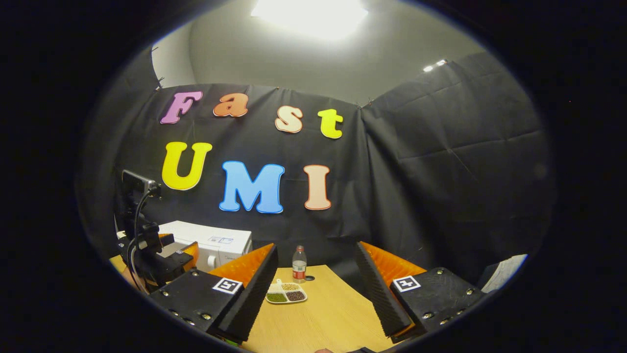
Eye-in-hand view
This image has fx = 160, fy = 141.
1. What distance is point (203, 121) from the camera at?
74 cm.
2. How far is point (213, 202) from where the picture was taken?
69 cm.
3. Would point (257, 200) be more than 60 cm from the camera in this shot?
Yes.
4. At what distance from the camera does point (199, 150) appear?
71 cm.
